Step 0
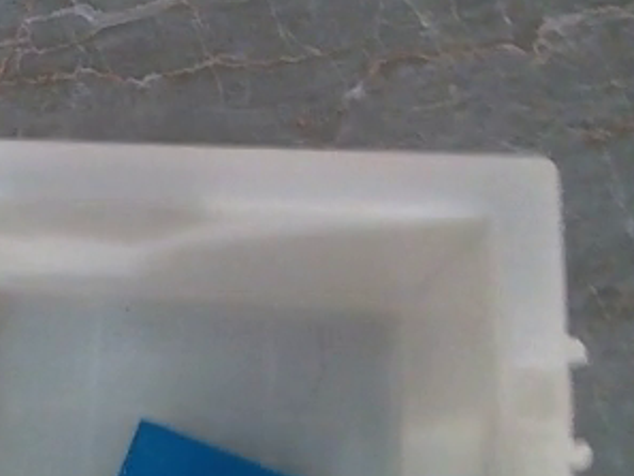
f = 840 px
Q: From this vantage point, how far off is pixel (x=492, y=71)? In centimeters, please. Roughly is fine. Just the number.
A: 22
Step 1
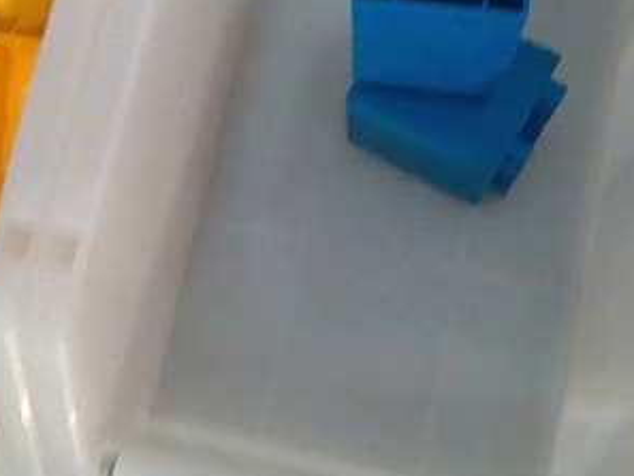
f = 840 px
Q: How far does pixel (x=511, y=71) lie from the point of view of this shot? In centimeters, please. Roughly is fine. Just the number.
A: 20
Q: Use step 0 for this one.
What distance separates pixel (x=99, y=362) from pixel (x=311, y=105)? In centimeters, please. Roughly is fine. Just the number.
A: 8
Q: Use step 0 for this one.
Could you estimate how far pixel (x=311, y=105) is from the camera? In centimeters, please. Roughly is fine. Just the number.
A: 21
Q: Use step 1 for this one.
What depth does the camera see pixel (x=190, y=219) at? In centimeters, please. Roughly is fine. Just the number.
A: 22
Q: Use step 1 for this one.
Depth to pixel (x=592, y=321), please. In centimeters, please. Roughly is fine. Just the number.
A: 21
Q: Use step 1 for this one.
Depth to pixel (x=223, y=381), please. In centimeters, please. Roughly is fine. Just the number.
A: 22
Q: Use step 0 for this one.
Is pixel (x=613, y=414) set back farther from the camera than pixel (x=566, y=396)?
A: Yes.
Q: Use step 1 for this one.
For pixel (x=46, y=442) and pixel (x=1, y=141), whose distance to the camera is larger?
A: pixel (x=1, y=141)
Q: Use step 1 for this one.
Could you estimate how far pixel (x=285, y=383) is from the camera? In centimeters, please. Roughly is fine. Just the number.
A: 22
